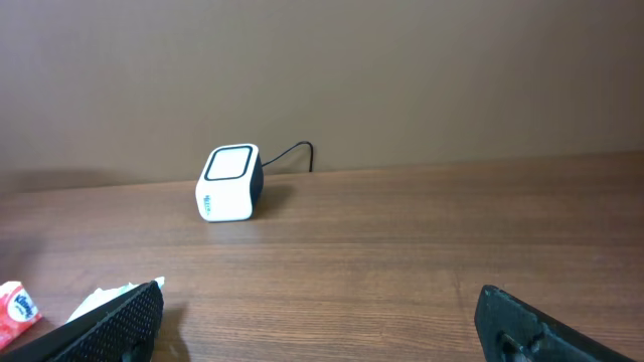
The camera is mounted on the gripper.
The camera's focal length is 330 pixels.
If a spotlight sweeping sideways lit the white barcode scanner first and then the long red packet @ (18, 310), which way was it moving, left or right? Return JSON. -> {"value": "left"}
Sorting objects by depth in ascending order, with depth measured from the camera, which comes last, the long red packet @ (18, 310) or the white barcode scanner? Return JSON. -> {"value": "the white barcode scanner"}
If the long red packet @ (18, 310) is going to bump into the white barcode scanner by moving sideways, it has to move which way in the picture, right or left? Return JSON. -> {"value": "right"}
Sorting objects by depth in ascending order, with depth measured from the camera, which comes last, the long red packet @ (18, 310) or the white barcode scanner? Return JSON. -> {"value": "the white barcode scanner"}
